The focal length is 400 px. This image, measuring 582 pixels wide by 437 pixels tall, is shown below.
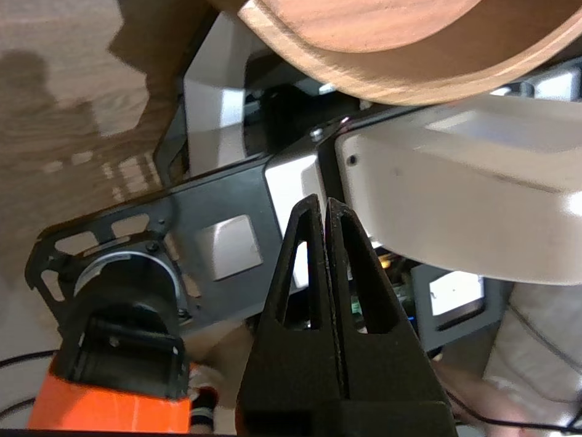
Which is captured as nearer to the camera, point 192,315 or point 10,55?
point 192,315

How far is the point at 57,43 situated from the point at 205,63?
35.2 cm

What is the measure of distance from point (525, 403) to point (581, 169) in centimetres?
95.8

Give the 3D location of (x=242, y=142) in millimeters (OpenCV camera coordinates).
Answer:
(-77, -122, 643)

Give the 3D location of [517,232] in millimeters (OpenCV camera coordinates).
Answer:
(141, 9, 247)

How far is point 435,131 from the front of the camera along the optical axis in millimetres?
352

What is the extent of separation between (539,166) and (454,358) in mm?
1018

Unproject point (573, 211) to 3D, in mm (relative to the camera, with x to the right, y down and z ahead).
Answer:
(148, -4, 209)

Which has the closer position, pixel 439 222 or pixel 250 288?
pixel 439 222

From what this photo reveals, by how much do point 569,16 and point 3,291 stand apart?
3.658 ft

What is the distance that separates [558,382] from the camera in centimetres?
84.7

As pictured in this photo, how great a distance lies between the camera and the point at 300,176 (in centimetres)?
39.9

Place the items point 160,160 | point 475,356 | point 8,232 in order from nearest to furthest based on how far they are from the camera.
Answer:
1. point 160,160
2. point 8,232
3. point 475,356

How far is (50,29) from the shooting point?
27.74 inches

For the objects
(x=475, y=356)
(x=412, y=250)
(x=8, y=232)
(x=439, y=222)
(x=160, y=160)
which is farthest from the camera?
(x=475, y=356)

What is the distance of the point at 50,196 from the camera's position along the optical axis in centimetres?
85.4

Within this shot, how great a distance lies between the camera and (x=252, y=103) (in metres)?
0.641

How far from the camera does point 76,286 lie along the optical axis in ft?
1.128

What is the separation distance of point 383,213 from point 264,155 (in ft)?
0.441

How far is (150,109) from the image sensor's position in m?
0.823

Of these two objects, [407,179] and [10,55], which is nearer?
[407,179]

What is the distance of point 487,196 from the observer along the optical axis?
0.262 m

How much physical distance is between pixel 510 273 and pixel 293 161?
0.214 m
